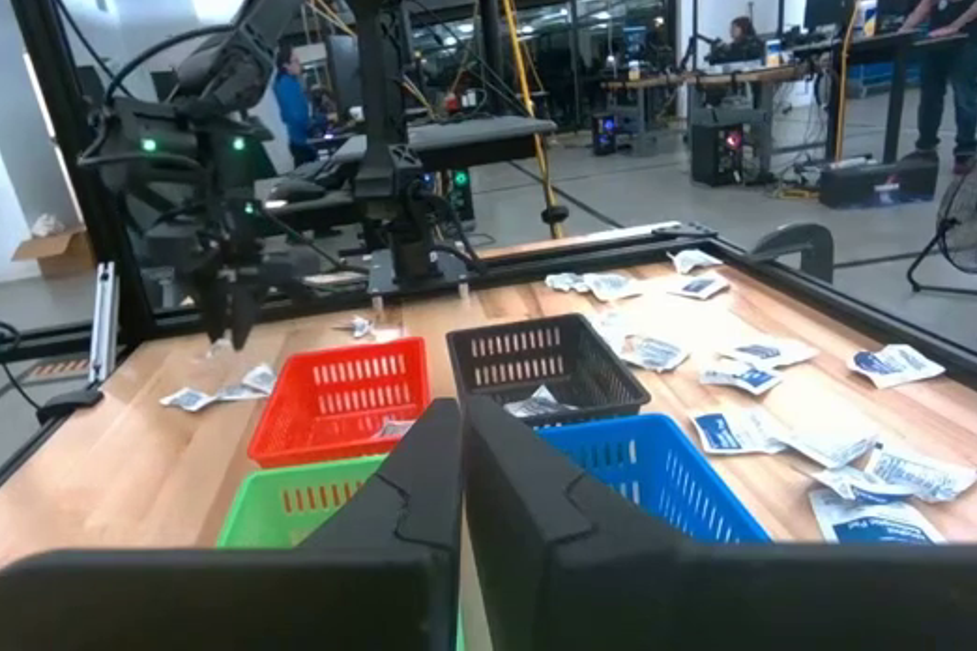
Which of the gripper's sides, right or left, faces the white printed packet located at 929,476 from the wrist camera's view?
right
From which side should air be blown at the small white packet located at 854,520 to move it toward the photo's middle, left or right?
right
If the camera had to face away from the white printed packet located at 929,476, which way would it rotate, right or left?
left
